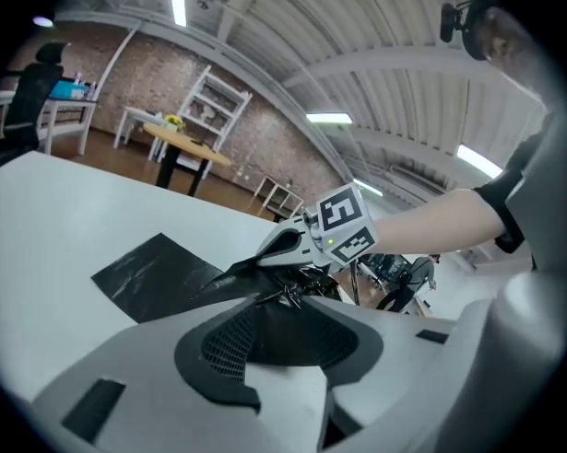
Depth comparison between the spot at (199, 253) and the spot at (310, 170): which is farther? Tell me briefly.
It's the spot at (310, 170).

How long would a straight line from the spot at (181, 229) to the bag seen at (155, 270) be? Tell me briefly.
Best guess: 0.10 m.

